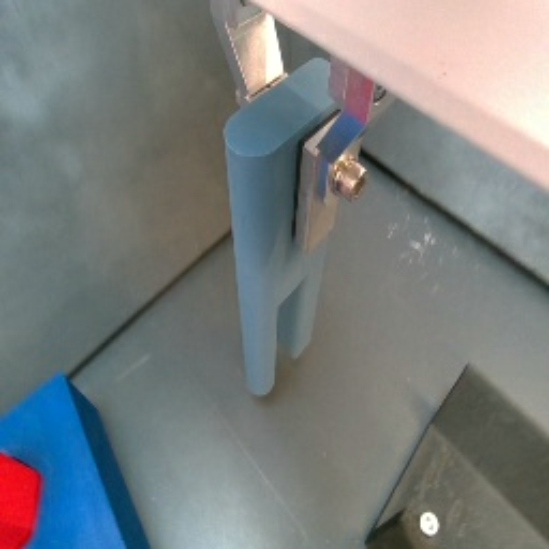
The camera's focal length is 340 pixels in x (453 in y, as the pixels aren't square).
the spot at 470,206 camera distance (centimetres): 31.0
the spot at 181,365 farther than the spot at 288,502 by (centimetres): 4.6
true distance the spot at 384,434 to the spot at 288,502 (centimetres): 7.8
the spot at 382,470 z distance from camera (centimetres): 22.8
